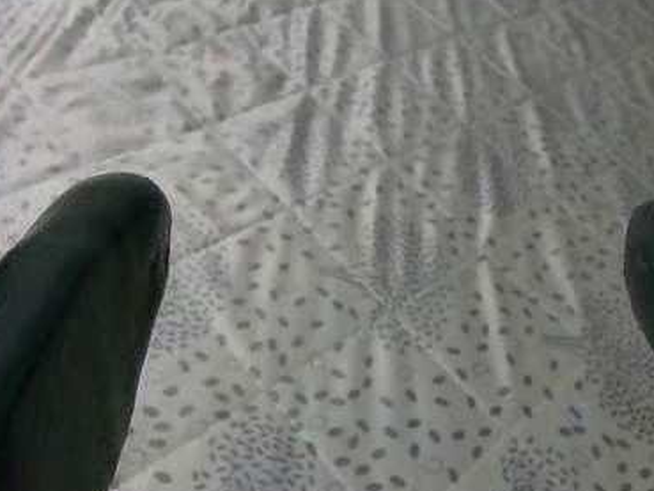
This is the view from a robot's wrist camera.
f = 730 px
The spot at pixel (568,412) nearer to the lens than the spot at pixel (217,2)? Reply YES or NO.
YES
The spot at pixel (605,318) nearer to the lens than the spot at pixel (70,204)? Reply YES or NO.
NO
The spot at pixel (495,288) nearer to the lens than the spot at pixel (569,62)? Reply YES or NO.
YES
